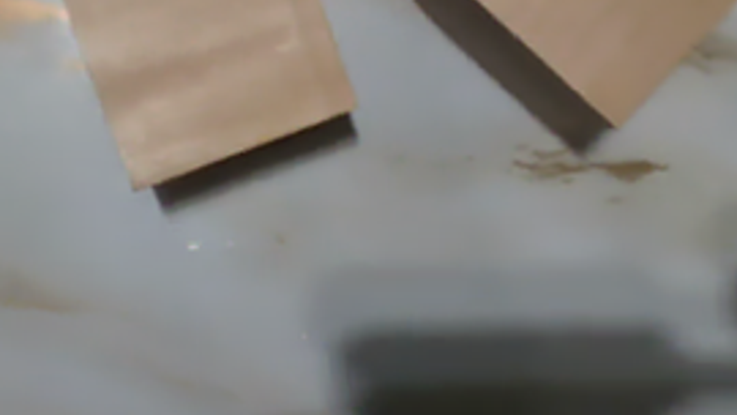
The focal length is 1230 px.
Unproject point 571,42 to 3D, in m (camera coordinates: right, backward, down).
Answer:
(0.050, -0.310, -0.041)

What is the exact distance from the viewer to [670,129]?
0.38 metres

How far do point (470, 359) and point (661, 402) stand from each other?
0.194 ft

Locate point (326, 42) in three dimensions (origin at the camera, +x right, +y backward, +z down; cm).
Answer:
(-1.0, -30.6, -4.1)

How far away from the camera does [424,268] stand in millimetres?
369

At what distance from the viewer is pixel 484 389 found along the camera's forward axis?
0.37 meters

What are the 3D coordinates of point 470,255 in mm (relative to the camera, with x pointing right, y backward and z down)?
(30, -371, 14)

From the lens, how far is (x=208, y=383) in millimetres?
363

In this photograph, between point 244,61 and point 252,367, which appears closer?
point 244,61

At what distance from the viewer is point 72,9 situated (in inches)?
11.71

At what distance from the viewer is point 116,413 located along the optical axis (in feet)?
1.18

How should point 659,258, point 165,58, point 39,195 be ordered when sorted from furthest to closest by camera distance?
point 659,258 > point 39,195 > point 165,58

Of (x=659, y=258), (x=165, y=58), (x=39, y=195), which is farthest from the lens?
(x=659, y=258)

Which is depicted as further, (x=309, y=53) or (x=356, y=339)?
(x=356, y=339)

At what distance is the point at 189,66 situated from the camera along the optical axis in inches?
11.90

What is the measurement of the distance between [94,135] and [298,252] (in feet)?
0.23

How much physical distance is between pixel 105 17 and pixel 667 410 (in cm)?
20.5

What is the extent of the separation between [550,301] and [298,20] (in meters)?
0.12

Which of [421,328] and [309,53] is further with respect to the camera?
[421,328]

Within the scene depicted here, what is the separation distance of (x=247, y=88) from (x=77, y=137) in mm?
76

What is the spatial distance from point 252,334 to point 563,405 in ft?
0.31

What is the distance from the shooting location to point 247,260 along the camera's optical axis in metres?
0.36

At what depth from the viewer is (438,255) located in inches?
14.56
